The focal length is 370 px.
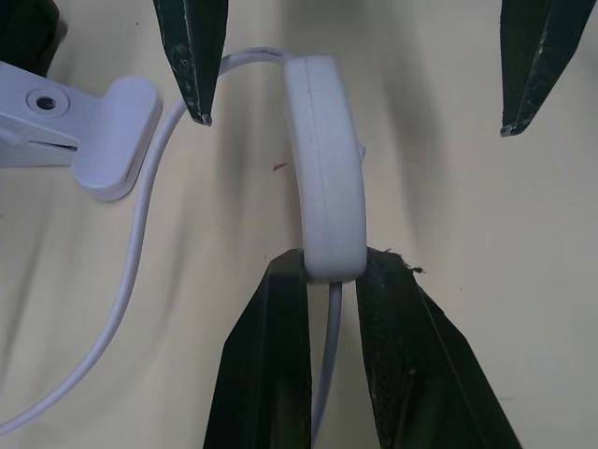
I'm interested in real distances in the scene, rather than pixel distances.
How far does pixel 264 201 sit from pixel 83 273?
0.09 meters

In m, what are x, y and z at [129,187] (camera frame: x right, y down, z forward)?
(-0.084, -0.019, 0.183)

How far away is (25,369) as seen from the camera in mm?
155

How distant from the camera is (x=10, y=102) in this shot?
0.550 feet

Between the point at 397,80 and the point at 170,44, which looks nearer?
the point at 170,44

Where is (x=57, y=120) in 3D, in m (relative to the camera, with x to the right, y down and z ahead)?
(-0.116, -0.051, 0.175)

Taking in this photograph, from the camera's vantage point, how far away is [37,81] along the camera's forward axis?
0.17m

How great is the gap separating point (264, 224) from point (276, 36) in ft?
0.38

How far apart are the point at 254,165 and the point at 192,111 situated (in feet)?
0.30

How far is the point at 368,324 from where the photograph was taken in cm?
8.1

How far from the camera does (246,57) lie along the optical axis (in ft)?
0.39

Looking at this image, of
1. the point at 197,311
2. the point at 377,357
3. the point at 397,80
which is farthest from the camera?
the point at 397,80

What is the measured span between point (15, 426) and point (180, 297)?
72 millimetres

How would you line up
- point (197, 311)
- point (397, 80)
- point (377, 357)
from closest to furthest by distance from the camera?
point (377, 357), point (197, 311), point (397, 80)

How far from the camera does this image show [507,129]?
9.2 centimetres

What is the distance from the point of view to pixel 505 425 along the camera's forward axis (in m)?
0.06

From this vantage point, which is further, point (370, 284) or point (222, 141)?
point (222, 141)

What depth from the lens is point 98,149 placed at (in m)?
0.18

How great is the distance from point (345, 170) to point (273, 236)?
0.287ft

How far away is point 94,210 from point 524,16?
18.8 cm

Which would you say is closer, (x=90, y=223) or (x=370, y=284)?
(x=370, y=284)

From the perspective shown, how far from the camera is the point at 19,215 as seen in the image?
189 millimetres

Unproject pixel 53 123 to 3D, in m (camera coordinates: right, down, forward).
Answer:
(-0.118, -0.049, 0.174)
